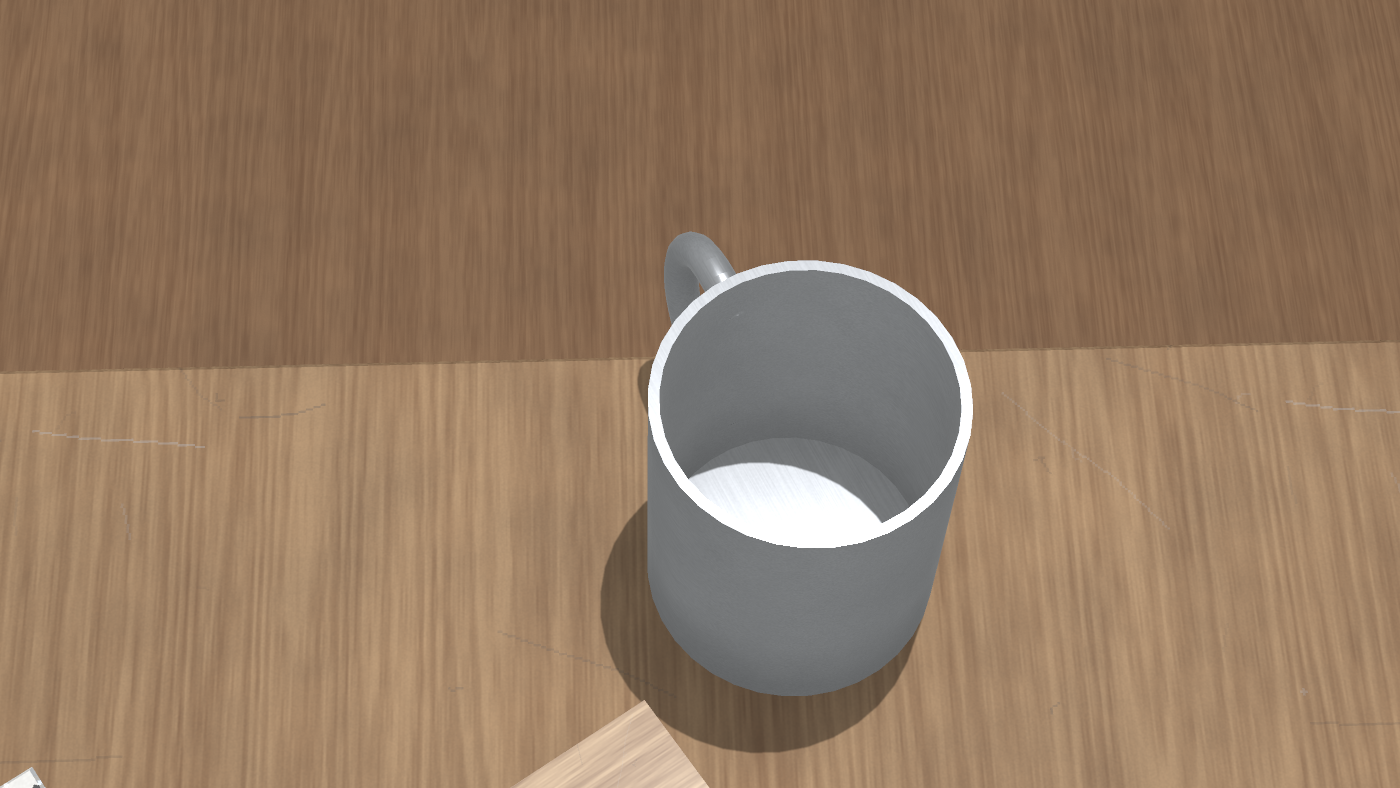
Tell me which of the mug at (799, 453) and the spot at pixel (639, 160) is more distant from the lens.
It would be the spot at pixel (639, 160).
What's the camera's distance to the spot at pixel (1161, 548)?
It's 74.8 centimeters away.
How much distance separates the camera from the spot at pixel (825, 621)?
Around 67.6 centimeters.
